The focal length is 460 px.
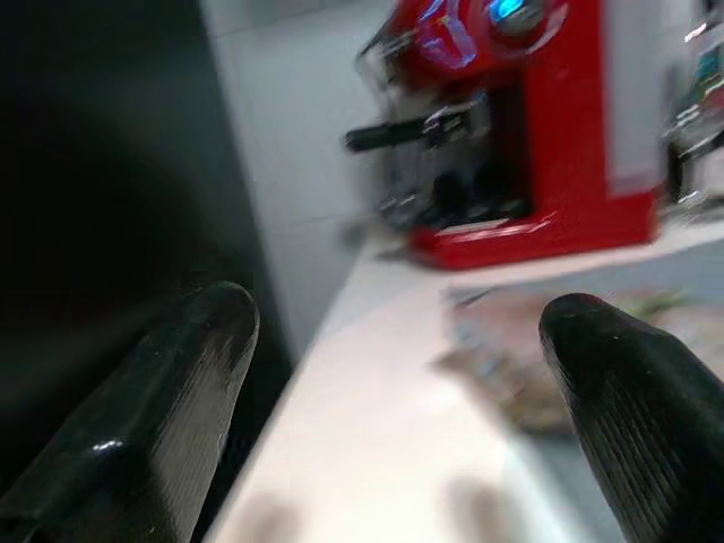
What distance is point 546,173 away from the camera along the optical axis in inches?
16.29

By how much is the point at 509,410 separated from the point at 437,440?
34mm

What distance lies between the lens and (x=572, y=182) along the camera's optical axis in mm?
411

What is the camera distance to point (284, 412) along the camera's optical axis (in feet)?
0.80

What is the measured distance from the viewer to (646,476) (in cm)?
6.5

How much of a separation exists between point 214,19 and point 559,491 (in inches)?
26.95

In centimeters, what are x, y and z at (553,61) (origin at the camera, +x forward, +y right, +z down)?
(38.5, 16.2, -17.9)

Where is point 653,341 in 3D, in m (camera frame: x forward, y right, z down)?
(0.071, 0.046, 0.011)

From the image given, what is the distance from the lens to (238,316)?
0.09 m

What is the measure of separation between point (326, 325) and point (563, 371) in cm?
27.6

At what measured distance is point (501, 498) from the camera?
0.16 metres

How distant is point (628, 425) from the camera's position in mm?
69

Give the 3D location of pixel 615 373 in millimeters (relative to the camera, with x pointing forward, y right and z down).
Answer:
(72, 40, 16)

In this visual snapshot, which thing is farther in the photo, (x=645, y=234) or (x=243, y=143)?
(x=243, y=143)

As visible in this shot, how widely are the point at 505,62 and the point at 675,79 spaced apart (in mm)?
248

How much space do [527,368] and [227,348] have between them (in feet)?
0.43

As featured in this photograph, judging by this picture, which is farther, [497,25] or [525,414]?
[497,25]

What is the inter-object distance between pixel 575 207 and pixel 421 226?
14.7 centimetres

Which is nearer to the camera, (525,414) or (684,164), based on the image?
(525,414)

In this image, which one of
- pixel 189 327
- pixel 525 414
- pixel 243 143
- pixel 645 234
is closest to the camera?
pixel 189 327

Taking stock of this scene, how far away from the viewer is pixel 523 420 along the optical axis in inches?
7.13

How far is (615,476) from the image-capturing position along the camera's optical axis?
7.3cm

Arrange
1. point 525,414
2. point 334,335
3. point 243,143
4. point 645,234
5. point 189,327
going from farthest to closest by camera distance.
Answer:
1. point 243,143
2. point 645,234
3. point 334,335
4. point 525,414
5. point 189,327
